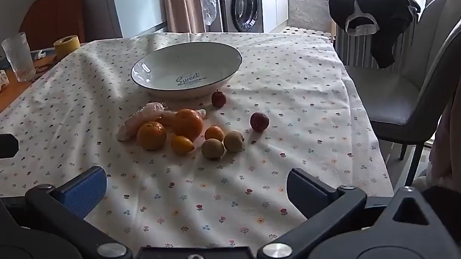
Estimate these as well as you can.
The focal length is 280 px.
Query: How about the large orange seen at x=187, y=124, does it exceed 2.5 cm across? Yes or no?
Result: yes
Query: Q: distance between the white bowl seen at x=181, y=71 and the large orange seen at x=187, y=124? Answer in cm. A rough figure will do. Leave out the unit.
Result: 21
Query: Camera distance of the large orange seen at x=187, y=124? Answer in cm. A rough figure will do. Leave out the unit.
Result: 37
